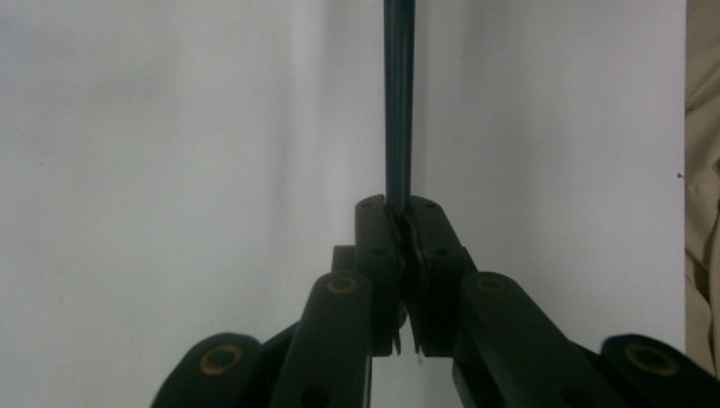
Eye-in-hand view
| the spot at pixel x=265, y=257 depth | 6 in |
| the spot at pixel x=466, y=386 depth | 3 in |
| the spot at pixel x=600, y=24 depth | 7 in |
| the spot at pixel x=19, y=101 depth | 6 in |
